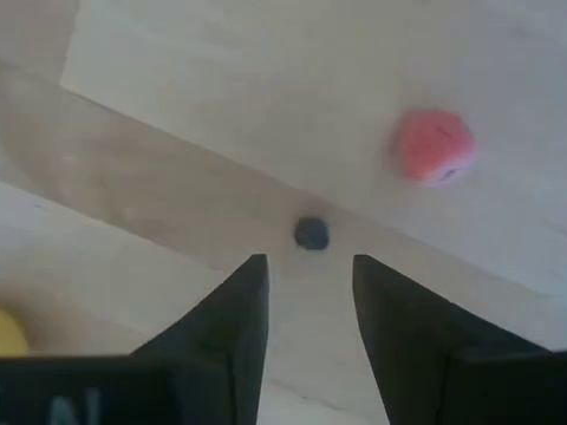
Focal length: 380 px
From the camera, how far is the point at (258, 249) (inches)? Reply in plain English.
Looking through the camera, the point at (258, 249) is about 6.9 in away.
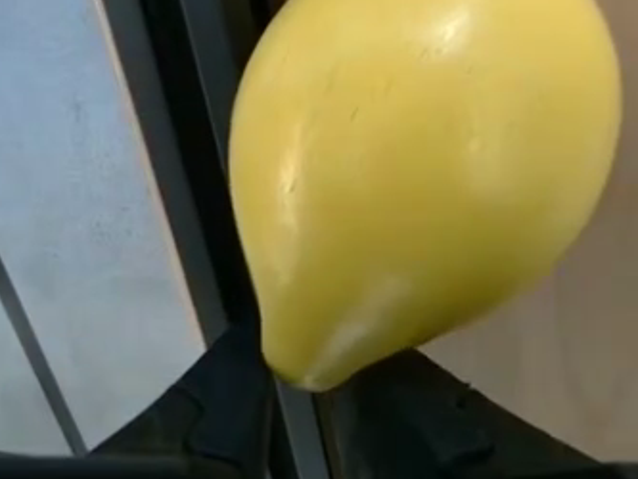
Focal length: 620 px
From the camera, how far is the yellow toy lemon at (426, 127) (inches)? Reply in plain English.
Looking through the camera, the yellow toy lemon at (426, 127) is about 2.8 in away.
